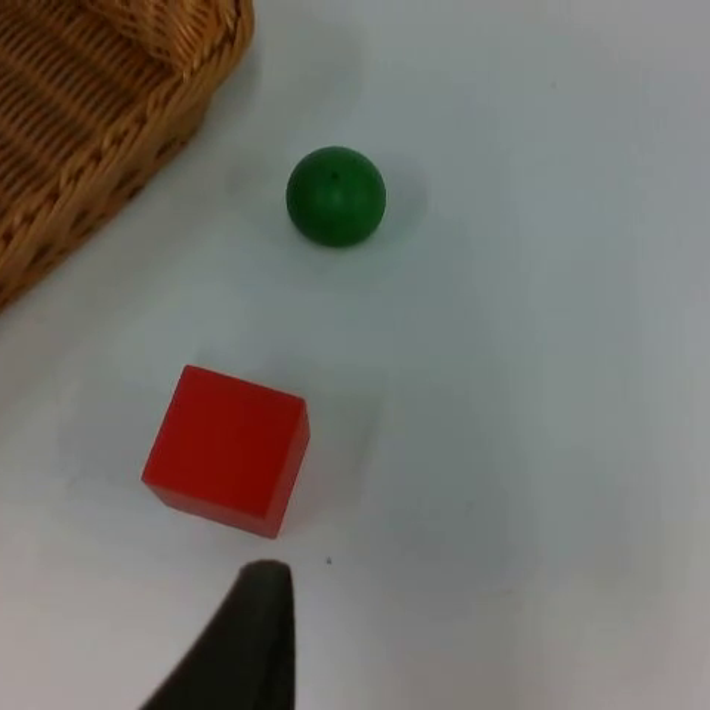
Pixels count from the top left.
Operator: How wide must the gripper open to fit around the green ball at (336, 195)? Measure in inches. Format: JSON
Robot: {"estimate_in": 1.8}
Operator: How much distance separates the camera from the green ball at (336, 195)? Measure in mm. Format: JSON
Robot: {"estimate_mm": 389}
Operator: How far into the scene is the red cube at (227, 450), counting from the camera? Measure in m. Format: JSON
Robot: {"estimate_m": 0.337}
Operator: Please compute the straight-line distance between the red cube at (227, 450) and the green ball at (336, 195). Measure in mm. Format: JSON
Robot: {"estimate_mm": 125}
